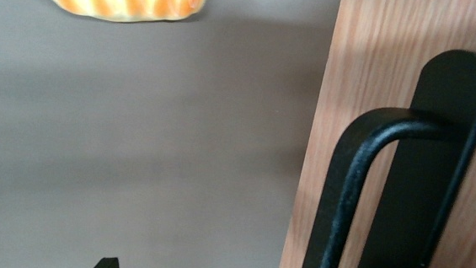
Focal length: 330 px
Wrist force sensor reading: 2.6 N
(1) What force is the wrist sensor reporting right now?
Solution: The wrist sensor is reporting a force of 2.6 N.
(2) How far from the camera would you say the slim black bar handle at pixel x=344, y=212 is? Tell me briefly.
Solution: Estimated at 10.1 cm.
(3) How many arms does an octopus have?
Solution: Eight arms.
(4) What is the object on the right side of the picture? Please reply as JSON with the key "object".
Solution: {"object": "black handle"}
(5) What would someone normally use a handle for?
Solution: A handle is normally used for gripping something so it can be pulled, opened or carried.
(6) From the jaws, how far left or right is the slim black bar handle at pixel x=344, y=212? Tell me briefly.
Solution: Maybe 4.5 cm to the right.
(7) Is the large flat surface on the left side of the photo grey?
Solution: Yes, it's grey.
